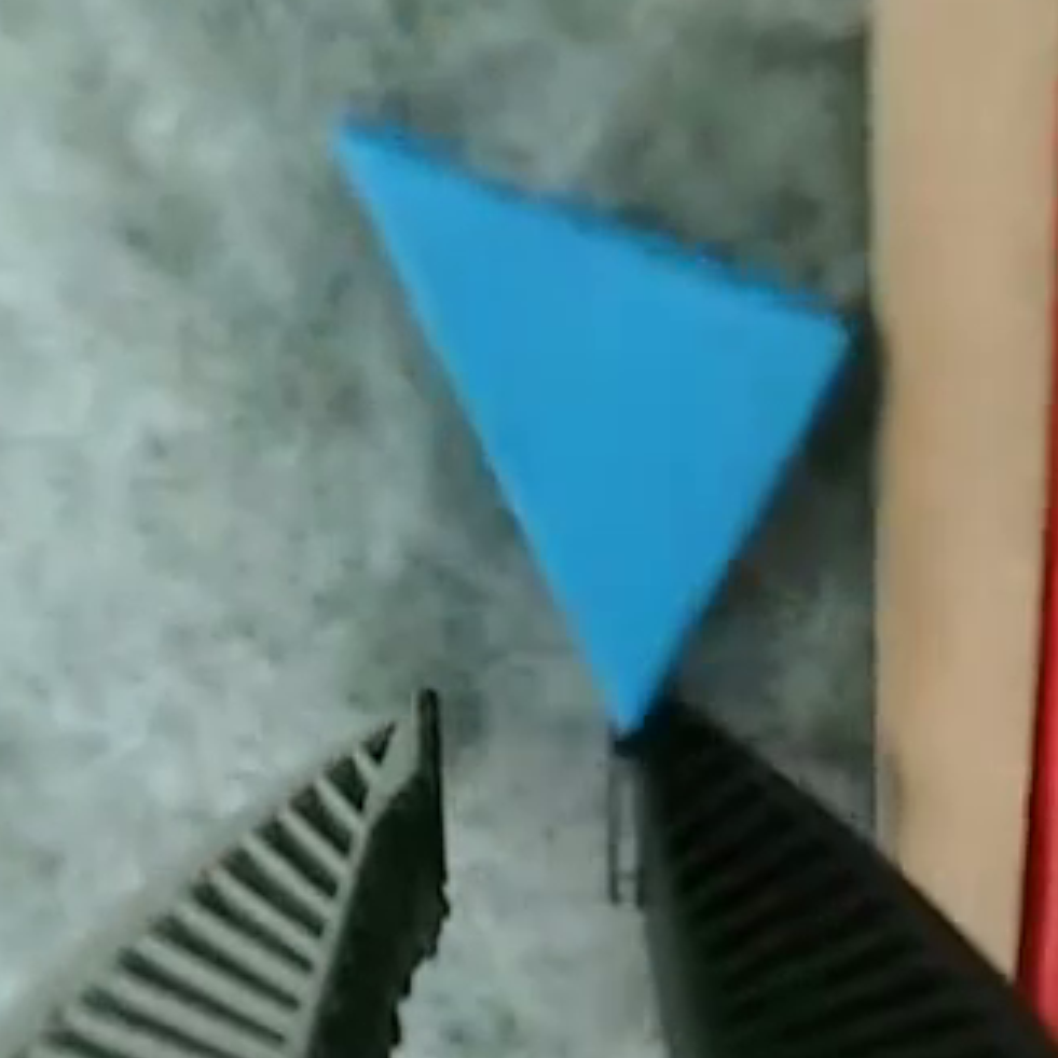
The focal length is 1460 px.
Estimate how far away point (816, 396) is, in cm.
10.0
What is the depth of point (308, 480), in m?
0.112
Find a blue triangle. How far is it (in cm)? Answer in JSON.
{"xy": [639, 383], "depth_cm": 9.9}
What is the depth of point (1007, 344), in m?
0.101
